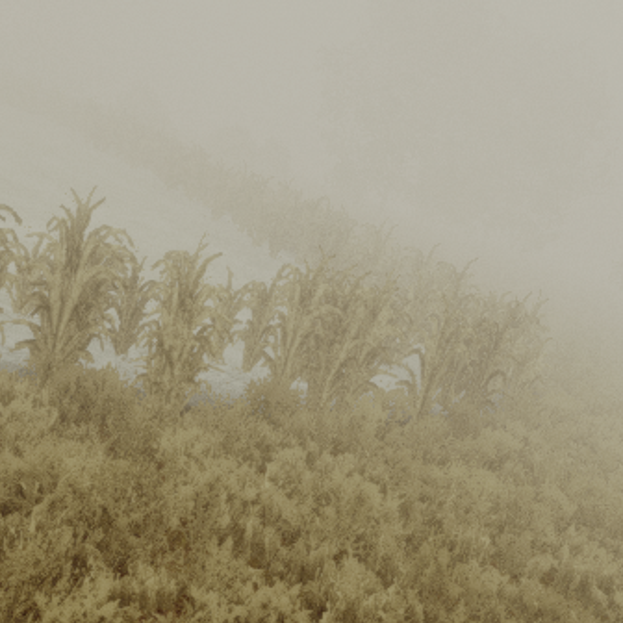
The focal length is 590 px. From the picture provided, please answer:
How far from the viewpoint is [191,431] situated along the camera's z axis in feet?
17.0

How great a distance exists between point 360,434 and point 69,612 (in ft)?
12.4

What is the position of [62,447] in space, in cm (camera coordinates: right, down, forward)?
(-172, 95, 440)

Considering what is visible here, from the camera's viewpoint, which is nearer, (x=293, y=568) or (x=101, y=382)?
(x=293, y=568)

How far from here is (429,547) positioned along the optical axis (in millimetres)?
4635

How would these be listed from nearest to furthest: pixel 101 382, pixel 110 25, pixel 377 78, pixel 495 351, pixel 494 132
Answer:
1. pixel 101 382
2. pixel 495 351
3. pixel 494 132
4. pixel 377 78
5. pixel 110 25

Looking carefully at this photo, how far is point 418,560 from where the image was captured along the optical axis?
513cm

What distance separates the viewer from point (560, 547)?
597 cm

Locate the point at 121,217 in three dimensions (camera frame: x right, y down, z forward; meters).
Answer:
(-5.15, -2.63, 17.05)

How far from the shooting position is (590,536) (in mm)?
6530

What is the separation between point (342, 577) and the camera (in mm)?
4476

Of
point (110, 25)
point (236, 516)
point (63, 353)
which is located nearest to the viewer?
point (236, 516)

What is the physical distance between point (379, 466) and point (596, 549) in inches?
102

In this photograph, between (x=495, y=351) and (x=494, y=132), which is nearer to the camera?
(x=495, y=351)

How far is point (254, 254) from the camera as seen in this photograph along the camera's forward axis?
57.1ft

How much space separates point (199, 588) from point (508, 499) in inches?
138

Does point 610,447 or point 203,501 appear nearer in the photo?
point 203,501

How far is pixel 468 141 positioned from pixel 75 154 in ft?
83.5

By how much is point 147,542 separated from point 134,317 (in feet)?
12.3

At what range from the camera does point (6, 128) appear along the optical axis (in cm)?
2636

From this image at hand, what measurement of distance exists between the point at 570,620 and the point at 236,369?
562cm
